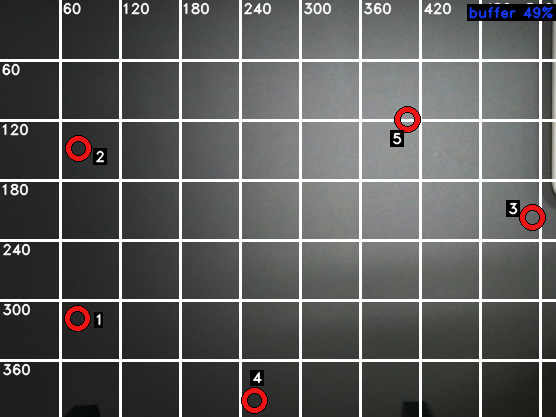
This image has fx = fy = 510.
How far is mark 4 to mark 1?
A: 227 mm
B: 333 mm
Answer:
A
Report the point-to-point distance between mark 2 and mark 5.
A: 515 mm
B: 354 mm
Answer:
B
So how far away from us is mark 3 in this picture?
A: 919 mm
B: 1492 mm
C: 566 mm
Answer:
C
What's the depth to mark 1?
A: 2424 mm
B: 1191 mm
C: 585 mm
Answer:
C
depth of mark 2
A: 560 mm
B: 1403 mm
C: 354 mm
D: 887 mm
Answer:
A
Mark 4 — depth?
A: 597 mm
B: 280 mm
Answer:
A
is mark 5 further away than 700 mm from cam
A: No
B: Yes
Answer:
A
